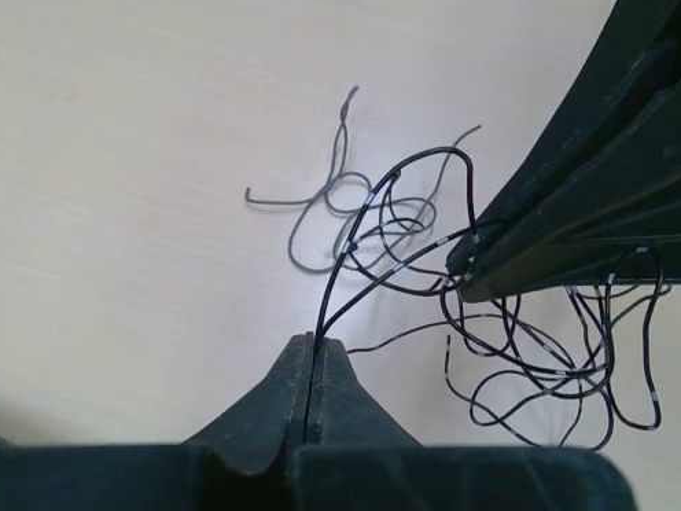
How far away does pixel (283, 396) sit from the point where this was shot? approx. 9.8 cm
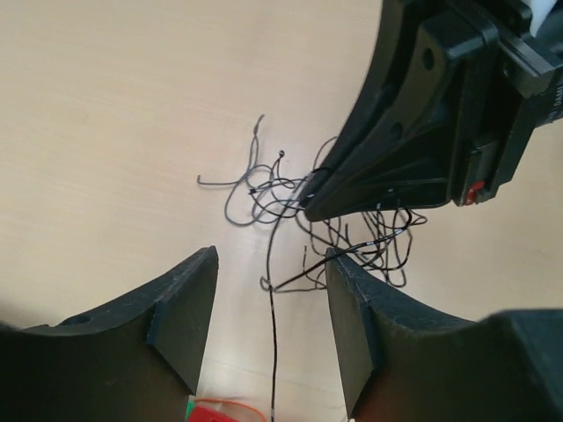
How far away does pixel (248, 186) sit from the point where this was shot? approx. 35.2 cm
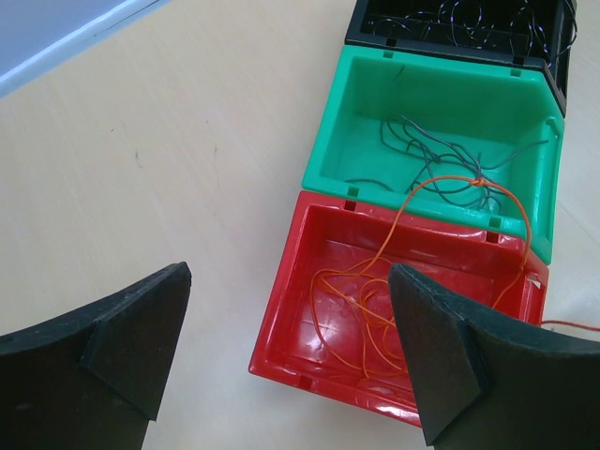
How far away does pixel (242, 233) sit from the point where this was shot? approx. 32.0 cm
